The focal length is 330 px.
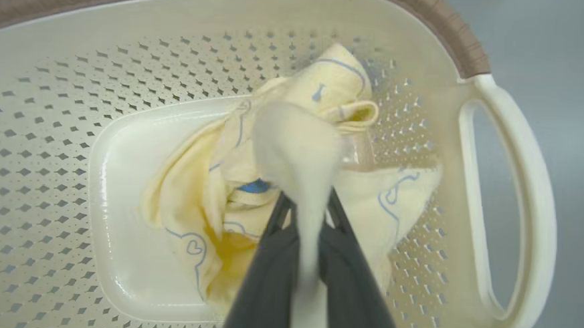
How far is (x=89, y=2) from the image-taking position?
0.164 metres

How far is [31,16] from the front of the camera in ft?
0.550

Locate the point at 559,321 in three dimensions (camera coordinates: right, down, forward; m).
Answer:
(0.271, 0.161, 0.323)

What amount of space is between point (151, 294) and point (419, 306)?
0.212 metres

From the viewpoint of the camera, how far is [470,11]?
30.8 centimetres

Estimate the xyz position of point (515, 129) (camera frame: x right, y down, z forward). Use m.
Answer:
(0.071, -0.011, 0.100)

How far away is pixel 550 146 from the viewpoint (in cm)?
31.5

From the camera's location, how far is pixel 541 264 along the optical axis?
0.098 metres

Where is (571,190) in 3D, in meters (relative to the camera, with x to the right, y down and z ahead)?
(0.284, 0.027, 0.317)

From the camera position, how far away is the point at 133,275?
0.917 feet

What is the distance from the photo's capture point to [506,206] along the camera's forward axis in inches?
12.45

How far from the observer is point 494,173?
12.33 inches

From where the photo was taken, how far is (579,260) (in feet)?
1.049

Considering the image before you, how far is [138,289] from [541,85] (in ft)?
1.377
